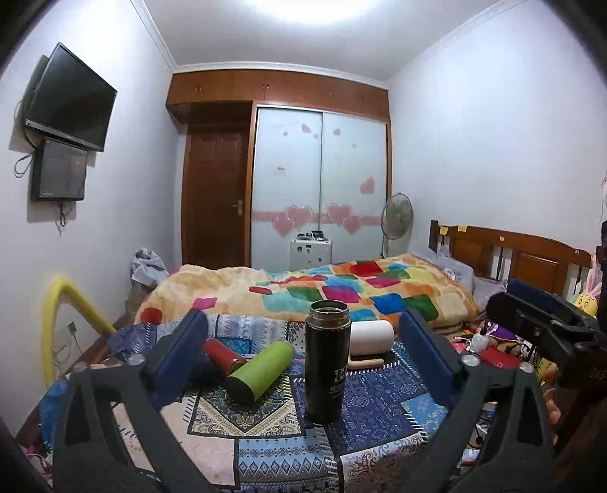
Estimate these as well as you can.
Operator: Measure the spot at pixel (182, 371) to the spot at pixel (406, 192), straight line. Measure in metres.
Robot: 2.44 m
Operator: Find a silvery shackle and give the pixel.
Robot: can't see any silvery shackle
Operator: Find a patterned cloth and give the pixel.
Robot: (379, 413)
